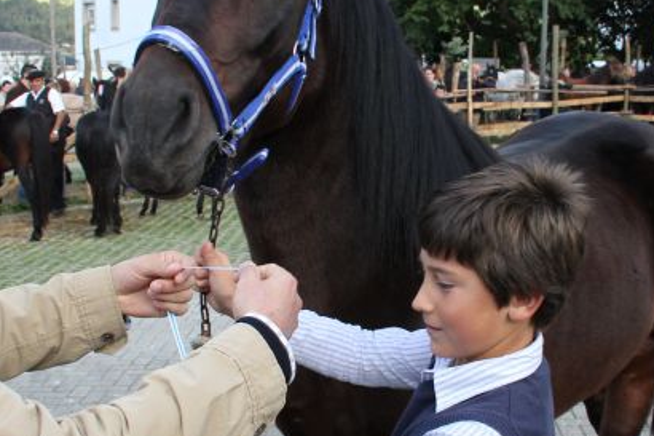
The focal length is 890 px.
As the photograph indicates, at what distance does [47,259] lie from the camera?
1009cm

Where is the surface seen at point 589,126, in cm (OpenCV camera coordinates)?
(103, -36, 357)

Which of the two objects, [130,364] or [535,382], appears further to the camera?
[130,364]

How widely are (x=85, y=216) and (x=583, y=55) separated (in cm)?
2163

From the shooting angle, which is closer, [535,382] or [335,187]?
[535,382]

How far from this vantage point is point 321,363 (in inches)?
78.6

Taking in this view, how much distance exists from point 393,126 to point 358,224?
0.80 ft

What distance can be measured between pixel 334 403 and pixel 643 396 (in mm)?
1854

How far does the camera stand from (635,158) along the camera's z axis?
3.37 metres

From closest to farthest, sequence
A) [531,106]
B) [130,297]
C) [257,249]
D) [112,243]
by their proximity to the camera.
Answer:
[130,297] < [257,249] < [112,243] < [531,106]

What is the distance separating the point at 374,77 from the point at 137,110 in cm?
64

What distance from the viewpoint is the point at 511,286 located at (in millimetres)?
1585

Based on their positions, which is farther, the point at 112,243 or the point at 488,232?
the point at 112,243

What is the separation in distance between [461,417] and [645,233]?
192 cm

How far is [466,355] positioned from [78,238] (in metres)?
10.4

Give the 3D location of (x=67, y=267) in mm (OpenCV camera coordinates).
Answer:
(-2813, 537, 9571)

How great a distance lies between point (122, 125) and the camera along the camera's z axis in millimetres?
1744

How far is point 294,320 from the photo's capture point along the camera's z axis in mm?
1528

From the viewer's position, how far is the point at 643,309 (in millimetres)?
3090

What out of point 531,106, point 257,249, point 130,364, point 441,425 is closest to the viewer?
point 441,425

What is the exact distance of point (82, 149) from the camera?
458 inches

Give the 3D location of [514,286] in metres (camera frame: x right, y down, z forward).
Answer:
(0.33, 0.12, 1.58)

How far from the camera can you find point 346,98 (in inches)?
83.8
